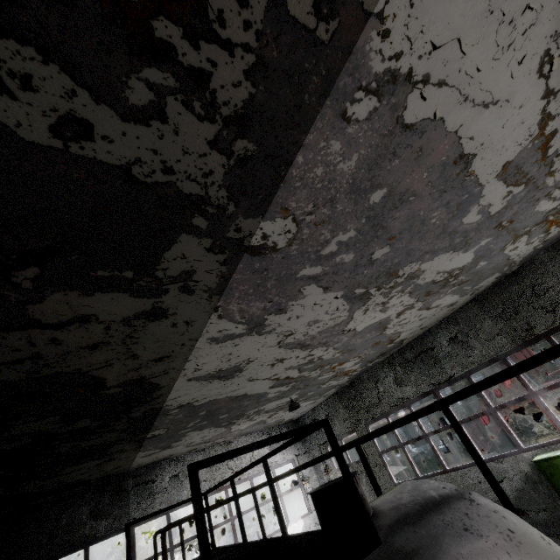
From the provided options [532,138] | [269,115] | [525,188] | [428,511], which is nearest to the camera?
[269,115]

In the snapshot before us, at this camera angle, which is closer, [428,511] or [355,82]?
[355,82]

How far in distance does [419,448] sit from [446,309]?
34.0 meters

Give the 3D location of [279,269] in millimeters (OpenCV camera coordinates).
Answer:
(-7, -153, 4262)

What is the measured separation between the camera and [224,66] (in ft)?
6.69

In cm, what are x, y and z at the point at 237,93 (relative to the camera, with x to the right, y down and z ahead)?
(-33, -147, 221)

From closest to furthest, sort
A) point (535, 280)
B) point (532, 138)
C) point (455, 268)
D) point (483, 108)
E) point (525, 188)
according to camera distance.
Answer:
point (483, 108) < point (532, 138) < point (525, 188) < point (455, 268) < point (535, 280)

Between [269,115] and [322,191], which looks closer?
[269,115]

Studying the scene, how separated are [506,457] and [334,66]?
37.8 ft

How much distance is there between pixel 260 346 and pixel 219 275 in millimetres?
2904

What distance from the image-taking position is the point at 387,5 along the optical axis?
210 cm

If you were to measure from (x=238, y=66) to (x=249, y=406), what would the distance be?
10.4 m

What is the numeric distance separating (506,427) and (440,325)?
11.4 ft

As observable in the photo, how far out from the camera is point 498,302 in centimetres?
884

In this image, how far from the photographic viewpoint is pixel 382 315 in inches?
298

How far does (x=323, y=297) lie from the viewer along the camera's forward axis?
5480mm

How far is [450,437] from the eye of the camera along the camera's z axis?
81.9ft

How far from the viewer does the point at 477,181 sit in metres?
4.26

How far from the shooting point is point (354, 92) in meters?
2.53

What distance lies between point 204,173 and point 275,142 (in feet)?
2.39

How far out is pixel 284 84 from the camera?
2.27m

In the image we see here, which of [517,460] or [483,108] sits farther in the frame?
[517,460]

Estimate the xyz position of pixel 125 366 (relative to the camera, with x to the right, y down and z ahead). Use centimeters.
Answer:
(-270, 151, 490)
